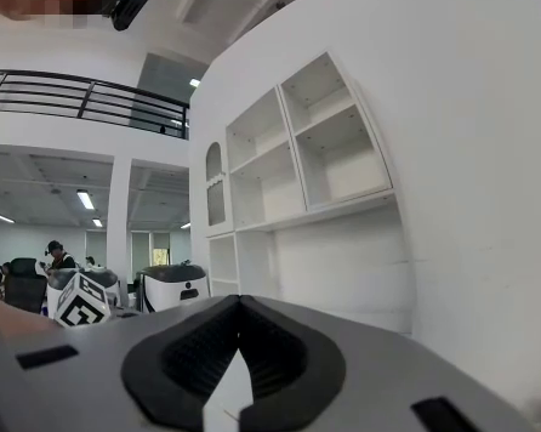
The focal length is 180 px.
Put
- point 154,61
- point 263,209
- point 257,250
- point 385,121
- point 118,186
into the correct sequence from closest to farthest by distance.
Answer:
point 385,121
point 257,250
point 263,209
point 118,186
point 154,61

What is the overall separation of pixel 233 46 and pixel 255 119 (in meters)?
1.501

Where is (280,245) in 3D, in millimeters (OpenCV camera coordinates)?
(62, 174, 1073)

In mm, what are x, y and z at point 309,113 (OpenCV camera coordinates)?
(225, -549, 912)

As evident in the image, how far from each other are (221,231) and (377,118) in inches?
36.67

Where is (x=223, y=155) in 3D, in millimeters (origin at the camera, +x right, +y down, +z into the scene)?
(-261, -343, 983)

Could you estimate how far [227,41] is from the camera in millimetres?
3394

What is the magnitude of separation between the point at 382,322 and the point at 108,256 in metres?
2.248

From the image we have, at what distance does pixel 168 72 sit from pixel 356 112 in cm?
448.8

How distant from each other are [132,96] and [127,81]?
0.386 metres

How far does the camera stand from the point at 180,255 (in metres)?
5.737

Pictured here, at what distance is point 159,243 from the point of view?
546.9 centimetres

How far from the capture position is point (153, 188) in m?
2.886

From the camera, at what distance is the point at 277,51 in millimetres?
1105

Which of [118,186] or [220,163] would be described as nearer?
[220,163]

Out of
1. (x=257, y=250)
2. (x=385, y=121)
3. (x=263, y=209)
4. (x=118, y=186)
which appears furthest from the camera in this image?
(x=118, y=186)

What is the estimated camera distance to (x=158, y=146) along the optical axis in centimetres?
197.3

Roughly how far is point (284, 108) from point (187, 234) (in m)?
6.266

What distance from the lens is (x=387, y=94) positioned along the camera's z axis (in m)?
0.653

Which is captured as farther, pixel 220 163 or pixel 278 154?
pixel 220 163

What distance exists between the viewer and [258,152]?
1158 millimetres

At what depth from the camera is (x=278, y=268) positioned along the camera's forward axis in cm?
107.3

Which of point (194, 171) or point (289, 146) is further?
point (194, 171)
